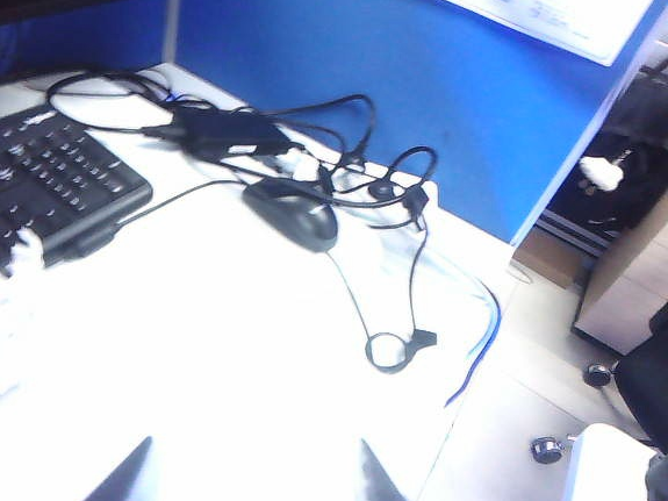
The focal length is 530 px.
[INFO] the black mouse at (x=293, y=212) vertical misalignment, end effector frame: down by 5.8 in
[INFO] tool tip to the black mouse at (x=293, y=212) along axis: 14.9 in
